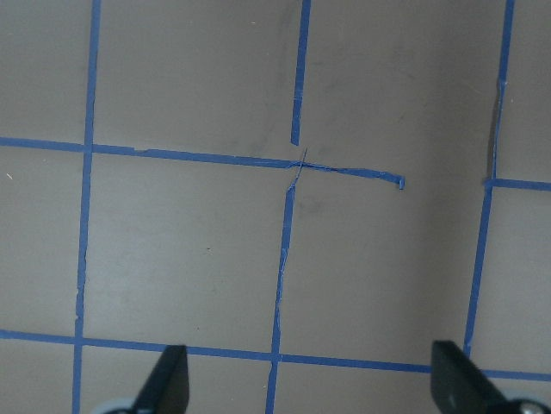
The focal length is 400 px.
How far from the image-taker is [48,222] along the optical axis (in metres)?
0.48

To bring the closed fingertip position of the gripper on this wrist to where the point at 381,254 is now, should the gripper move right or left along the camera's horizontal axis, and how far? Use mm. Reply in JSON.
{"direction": "right", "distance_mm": 116}

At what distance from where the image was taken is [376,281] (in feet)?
1.61

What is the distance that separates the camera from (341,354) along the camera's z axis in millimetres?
497

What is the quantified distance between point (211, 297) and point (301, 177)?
18.4 centimetres

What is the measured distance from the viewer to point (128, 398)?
50.1 centimetres

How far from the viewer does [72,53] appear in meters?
0.47

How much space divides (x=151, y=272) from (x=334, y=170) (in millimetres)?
254

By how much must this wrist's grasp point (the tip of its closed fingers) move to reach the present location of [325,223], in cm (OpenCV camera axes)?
(4.6, -3.9, 32.3)

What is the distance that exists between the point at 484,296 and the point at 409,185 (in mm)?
166

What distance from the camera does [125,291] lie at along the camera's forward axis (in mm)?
490

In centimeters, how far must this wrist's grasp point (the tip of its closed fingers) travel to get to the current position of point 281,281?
33.1

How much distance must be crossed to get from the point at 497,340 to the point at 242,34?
0.48 metres

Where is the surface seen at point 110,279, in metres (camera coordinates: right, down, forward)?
(-0.203, 0.086, 0.489)

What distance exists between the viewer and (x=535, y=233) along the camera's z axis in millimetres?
485

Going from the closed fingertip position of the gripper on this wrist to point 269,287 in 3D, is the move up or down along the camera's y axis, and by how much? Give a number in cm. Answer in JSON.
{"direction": "down", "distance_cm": 3.9}

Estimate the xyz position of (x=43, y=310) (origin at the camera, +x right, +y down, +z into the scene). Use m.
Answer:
(-0.288, 0.125, 0.492)

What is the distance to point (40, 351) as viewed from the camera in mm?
496

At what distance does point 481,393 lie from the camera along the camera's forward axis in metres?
0.11

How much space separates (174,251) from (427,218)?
1.015 feet

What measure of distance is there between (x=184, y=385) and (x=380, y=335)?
400 millimetres

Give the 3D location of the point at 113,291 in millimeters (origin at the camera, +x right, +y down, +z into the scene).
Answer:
(-201, 102, 490)
